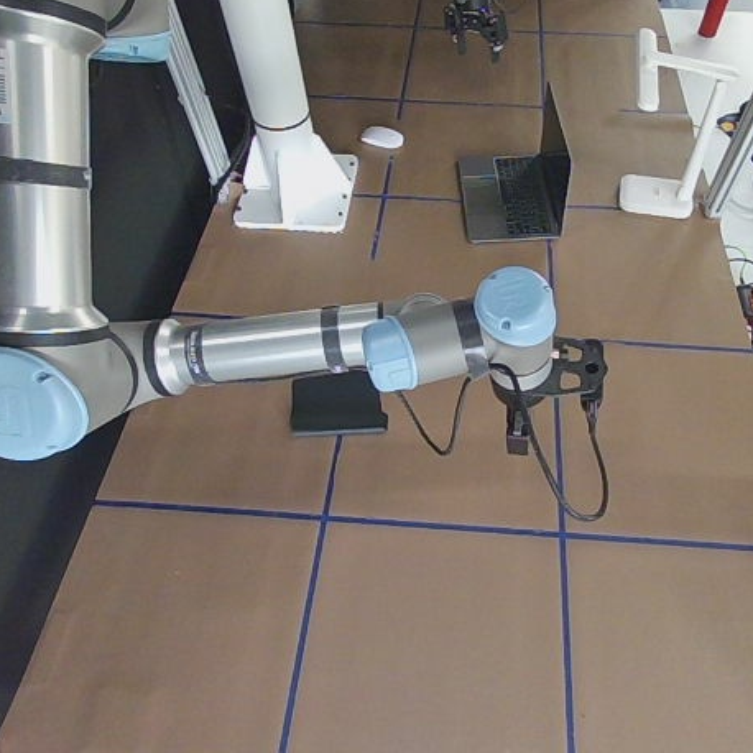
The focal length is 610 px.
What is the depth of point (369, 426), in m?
1.109
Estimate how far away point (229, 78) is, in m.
1.181
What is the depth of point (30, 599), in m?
1.040
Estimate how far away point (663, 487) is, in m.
1.058
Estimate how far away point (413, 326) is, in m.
0.597
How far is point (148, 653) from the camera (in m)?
0.908
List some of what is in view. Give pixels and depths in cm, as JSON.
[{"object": "white computer mouse", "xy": [372, 135], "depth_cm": 159.7}, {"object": "white desk lamp", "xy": [640, 194], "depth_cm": 145.3}, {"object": "white mounting pole", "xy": [293, 180], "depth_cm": 137.6}]
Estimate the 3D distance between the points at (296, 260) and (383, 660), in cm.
83.6
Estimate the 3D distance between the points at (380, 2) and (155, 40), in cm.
161.2
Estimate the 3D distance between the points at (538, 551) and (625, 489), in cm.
19.4
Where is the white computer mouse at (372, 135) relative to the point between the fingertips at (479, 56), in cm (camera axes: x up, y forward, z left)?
-8.9, 24.6, 26.5
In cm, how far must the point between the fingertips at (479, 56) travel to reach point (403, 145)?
31.8
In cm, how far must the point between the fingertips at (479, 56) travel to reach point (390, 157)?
34.0
